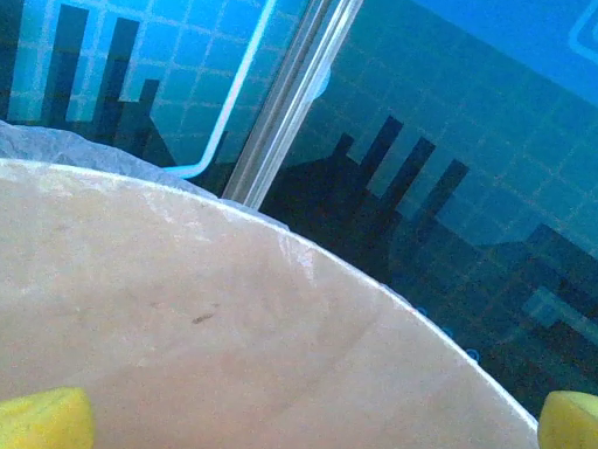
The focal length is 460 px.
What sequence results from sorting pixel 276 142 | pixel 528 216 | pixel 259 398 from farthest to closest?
1. pixel 276 142
2. pixel 528 216
3. pixel 259 398

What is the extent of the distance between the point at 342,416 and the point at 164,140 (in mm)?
345

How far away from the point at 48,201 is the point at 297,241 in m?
0.09

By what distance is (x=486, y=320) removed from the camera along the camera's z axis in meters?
0.49

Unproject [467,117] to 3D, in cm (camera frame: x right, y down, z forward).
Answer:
(17.2, -10.9, 46.4)

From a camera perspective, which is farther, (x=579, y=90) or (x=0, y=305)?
(x=579, y=90)

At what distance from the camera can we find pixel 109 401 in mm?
202

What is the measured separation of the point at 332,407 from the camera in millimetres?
191

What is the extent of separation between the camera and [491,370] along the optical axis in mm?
499

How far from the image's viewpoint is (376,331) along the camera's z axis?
0.18 meters

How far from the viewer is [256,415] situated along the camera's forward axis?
0.21m

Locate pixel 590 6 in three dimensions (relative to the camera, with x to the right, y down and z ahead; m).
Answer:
(0.253, -0.189, 0.395)

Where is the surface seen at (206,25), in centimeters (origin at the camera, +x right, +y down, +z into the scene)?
(-8.0, -17.3, 40.3)

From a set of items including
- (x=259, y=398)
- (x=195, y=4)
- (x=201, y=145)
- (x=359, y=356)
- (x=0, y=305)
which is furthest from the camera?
(x=201, y=145)

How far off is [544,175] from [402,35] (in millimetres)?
204

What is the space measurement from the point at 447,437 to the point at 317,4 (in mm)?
450

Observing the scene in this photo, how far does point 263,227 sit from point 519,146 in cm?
36.4

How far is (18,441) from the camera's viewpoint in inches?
2.83

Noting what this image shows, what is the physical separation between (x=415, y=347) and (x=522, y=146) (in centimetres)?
34.6

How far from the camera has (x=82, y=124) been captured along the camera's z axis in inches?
14.51

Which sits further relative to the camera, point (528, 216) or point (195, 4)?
point (528, 216)

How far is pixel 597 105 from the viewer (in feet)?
1.33
